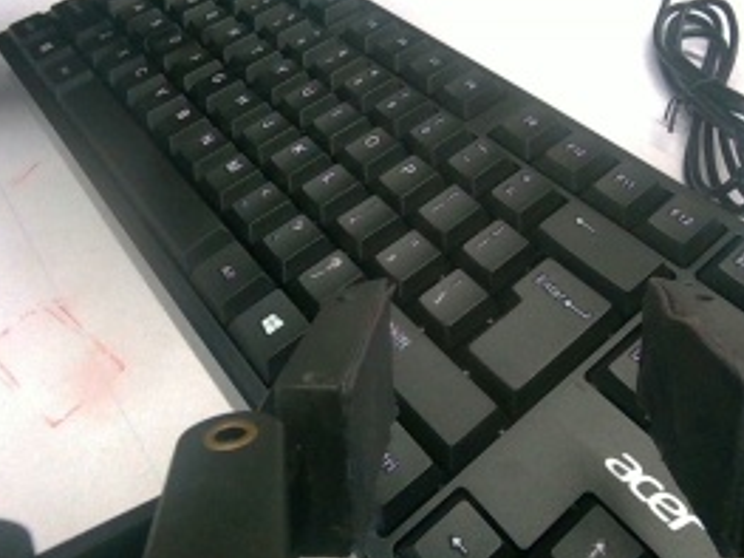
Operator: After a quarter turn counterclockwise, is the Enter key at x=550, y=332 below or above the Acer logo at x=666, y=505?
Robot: Below
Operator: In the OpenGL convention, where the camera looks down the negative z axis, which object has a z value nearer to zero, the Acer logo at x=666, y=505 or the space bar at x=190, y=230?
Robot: The Acer logo
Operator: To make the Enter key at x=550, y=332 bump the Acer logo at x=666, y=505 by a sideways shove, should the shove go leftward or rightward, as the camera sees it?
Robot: Rightward
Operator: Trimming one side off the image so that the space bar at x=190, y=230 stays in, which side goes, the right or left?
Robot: Right
